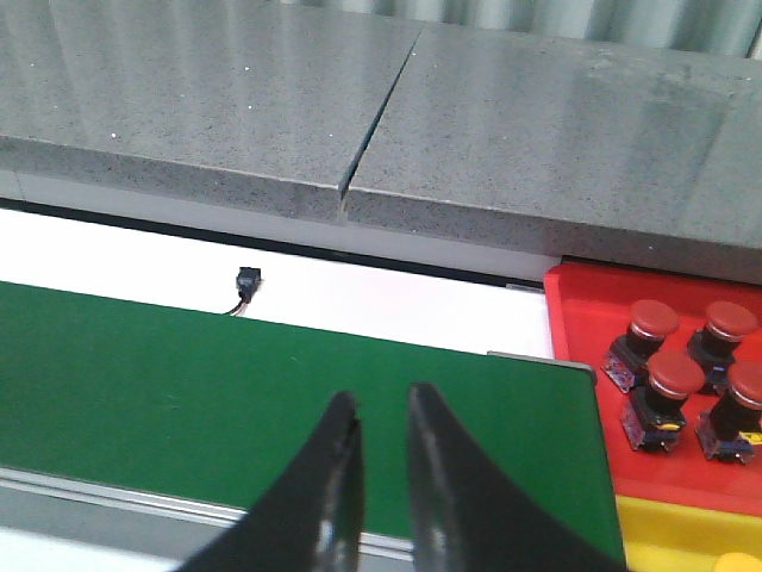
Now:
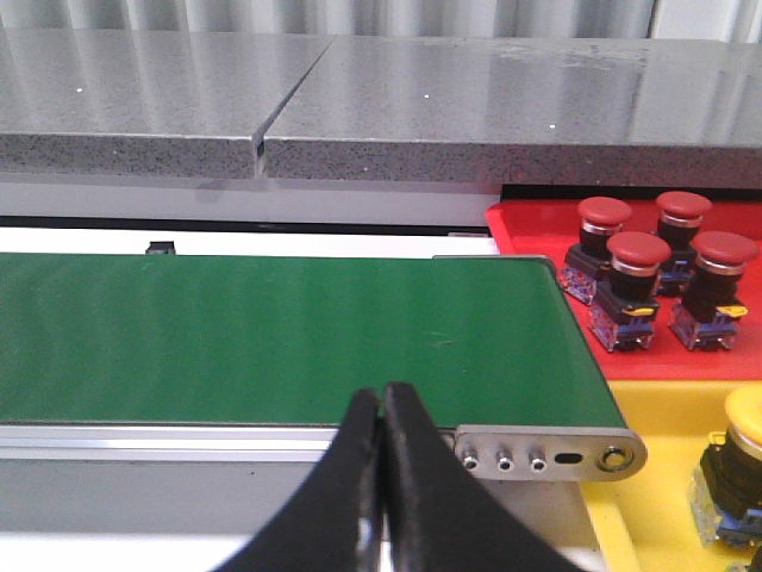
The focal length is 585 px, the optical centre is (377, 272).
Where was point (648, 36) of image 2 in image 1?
[749, 54]
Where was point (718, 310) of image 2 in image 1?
[739, 434]
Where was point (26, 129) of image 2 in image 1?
[140, 152]
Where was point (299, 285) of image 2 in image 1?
[370, 371]
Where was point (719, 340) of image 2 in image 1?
[737, 455]
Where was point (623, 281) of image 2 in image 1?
[656, 396]
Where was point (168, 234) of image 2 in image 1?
[253, 253]
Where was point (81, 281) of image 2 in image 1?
[192, 343]
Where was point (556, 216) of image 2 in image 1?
[611, 285]
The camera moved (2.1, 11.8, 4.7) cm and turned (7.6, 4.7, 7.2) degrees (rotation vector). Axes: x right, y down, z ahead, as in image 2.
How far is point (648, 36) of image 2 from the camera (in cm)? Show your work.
Match in image 1: (749, 54)
Lens distortion: small
With the camera's turn undone = (749, 54) rotated by (-7.6, -4.7, -7.2) degrees = (649, 108)
Disparity in y = 108 - 36 = 72 px
Pixels from centre = 108 - 272 = -164 px
Depth = (focal length * move down - pixels from centre * move ahead) / disparity = (585 * 11.8 - (-164) * 4.7) / 72 = (6903 - (-770.8)) / 72 = 7673.8 / 72 = 106.6 cm
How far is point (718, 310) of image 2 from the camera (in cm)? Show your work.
Match in image 1: (739, 434)
Lens distortion: small
With the camera's turn undone = (739, 434) rotated by (-7.6, -4.7, -7.2) degrees = (710, 467)
Disparity in y = 467 - 310 = 157 px
Pixels from centre = 467 - 272 = 195 px
Depth = (focal length * move down - pixels from centre * move ahead) / disparity = (585 * 11.8 - 195 * 4.7) / 157 = (6903 - 916.5) / 157 = 5986.5 / 157 = 38.1 cm
